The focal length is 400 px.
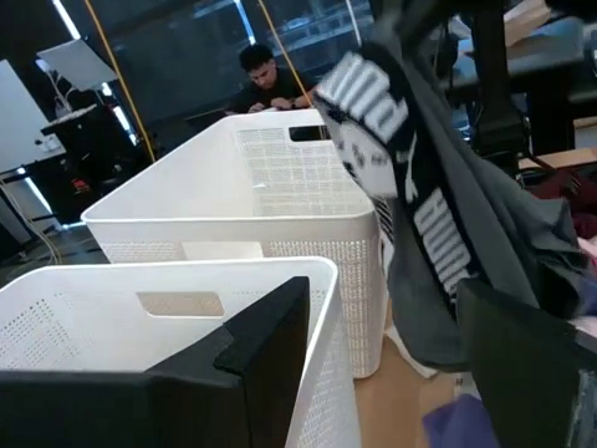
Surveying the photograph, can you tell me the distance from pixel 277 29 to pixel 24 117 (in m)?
2.208

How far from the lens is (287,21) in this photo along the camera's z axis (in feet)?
10.714

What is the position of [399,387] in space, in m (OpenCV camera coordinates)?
(0.108, 0.174, 0.417)

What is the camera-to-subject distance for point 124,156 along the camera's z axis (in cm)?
222.8

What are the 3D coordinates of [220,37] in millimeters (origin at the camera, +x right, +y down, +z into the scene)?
(-630, -1528, 3383)

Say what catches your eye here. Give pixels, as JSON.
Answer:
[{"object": "black-and-white lettered waistband", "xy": [413, 187]}]

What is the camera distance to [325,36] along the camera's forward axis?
10.640ft

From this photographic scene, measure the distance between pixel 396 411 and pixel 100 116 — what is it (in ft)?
7.453

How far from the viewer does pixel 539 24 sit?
1.022m

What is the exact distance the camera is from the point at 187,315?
0.342 meters

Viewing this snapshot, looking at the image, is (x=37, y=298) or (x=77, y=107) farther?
(x=77, y=107)

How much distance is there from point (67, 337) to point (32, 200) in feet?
13.128

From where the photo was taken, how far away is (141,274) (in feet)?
1.100

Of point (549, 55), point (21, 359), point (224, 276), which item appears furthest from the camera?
point (549, 55)

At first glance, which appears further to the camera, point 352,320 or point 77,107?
point 77,107

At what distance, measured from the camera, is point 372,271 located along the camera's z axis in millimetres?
360

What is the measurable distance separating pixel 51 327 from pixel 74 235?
12.705ft

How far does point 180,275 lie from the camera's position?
321 mm
